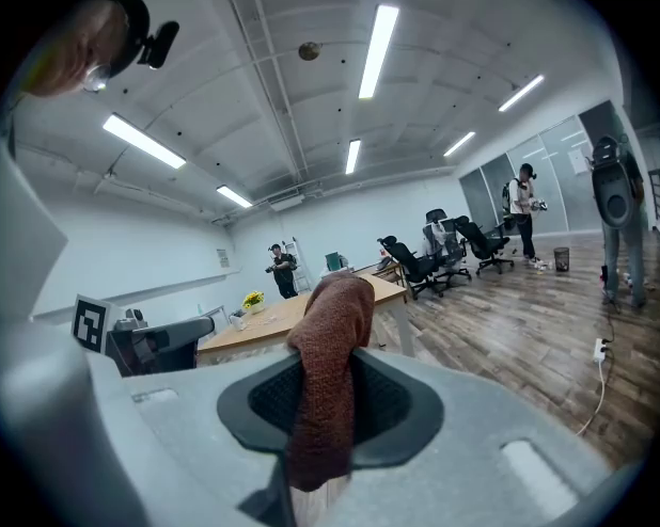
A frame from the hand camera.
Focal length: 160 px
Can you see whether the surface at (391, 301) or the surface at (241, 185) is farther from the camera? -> the surface at (241, 185)
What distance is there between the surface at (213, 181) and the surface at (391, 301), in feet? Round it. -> ~12 ft
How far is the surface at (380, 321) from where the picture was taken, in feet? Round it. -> ~7 ft
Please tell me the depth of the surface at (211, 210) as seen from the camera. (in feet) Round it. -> ~12 ft
